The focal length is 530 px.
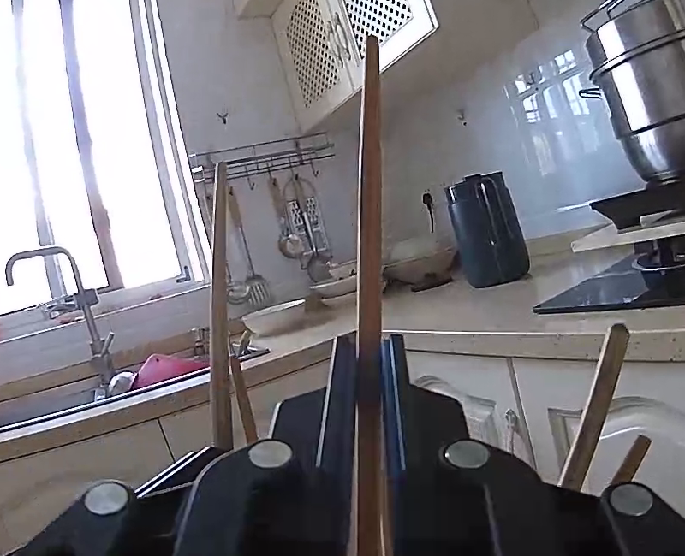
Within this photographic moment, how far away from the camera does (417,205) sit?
171.0 centimetres

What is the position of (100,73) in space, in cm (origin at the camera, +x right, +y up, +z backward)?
(-77.8, 62.6, -146.0)

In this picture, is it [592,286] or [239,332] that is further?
[239,332]

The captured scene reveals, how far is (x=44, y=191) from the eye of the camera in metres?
1.373

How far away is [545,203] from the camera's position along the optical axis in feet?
4.181

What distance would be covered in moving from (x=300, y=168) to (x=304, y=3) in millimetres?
504

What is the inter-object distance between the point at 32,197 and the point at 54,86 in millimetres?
357

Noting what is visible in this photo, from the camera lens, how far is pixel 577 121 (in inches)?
43.34

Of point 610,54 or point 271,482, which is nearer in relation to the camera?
point 271,482

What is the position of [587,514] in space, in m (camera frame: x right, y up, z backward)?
(0.036, -0.037, -0.068)

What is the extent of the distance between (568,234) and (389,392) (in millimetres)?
1237

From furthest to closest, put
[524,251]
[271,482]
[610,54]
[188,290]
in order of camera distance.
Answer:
[188,290], [524,251], [610,54], [271,482]

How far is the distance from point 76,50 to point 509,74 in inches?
51.65

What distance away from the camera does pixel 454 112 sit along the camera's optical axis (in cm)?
145.0

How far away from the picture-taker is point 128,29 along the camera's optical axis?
150.2 cm

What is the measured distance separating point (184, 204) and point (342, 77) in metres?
0.594

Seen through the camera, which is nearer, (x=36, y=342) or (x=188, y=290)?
(x=36, y=342)

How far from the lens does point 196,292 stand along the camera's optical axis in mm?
1448

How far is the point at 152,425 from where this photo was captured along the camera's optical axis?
33.30 inches

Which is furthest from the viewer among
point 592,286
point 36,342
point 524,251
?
point 36,342

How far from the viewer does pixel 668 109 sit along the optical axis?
55.2 cm

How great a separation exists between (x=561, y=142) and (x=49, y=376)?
56.39 inches

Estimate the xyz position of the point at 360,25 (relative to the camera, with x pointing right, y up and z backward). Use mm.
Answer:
(39, 616, -1186)
